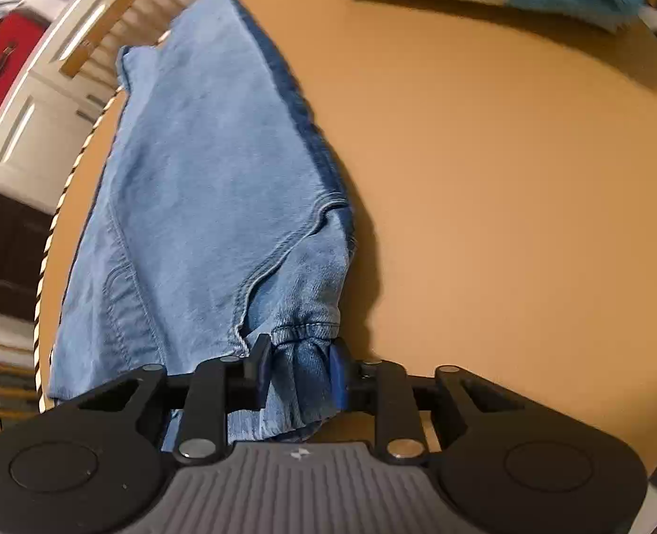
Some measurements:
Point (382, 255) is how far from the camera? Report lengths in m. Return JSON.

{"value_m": 0.176}

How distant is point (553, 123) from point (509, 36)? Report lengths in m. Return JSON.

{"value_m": 0.076}

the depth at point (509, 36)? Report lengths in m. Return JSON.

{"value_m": 0.170}

